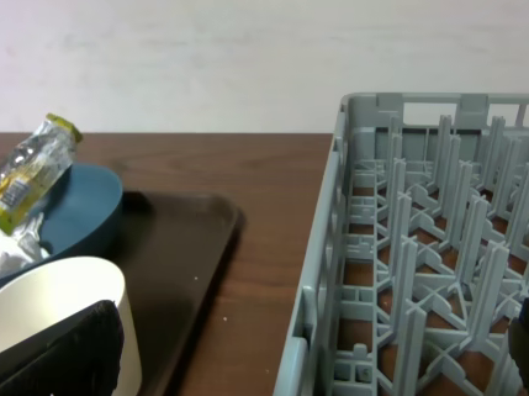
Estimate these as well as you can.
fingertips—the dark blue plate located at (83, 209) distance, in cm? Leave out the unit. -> 41.2
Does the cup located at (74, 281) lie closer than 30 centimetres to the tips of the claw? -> Yes.
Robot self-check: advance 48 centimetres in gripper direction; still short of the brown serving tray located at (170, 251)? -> No.
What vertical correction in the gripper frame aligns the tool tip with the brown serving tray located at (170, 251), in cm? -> 14.1 down
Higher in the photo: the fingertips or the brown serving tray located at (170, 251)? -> The brown serving tray located at (170, 251).
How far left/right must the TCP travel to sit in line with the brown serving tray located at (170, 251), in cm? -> 13.5 to the left
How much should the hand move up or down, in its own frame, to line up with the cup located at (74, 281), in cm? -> 8.1 down
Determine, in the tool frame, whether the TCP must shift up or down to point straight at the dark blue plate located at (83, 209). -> down
